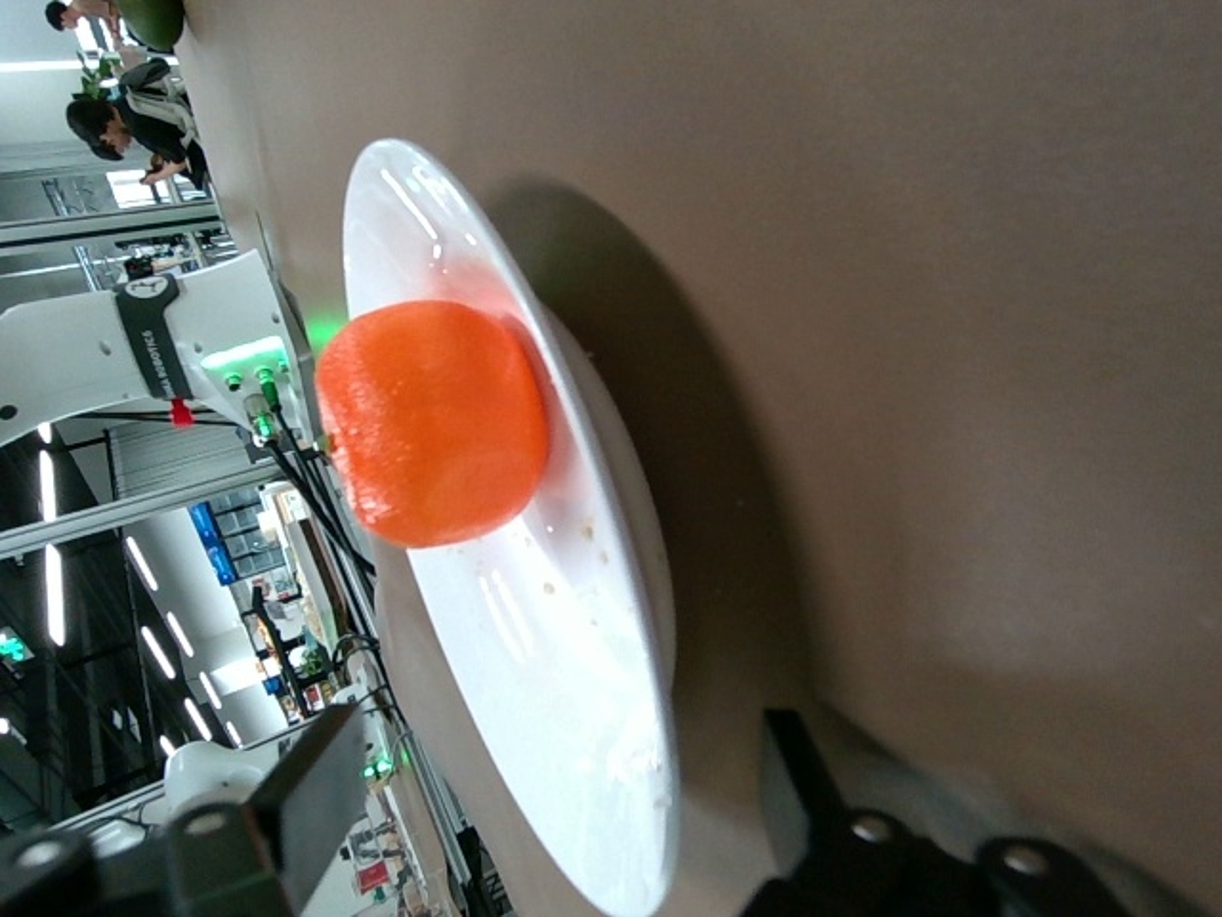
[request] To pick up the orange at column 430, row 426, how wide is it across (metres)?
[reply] roughly 0.061 m
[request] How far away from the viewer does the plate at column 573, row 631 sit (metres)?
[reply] 0.231 m or so.
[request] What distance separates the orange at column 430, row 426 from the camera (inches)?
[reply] Somewhere near 7.4 in.
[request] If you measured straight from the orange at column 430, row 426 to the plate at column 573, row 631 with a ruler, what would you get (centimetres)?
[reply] My estimate is 8.3 cm.
